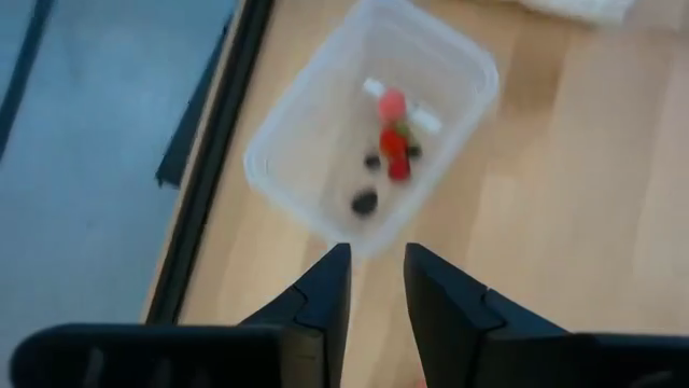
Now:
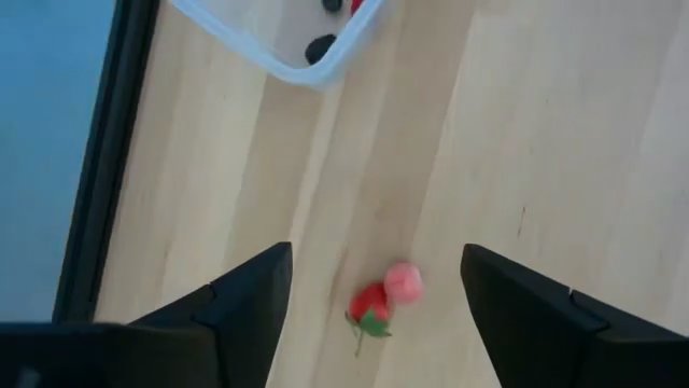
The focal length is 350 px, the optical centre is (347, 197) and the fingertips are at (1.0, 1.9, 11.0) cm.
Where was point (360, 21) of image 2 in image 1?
[406, 215]
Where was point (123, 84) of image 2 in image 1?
[195, 223]
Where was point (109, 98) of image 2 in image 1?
[183, 234]
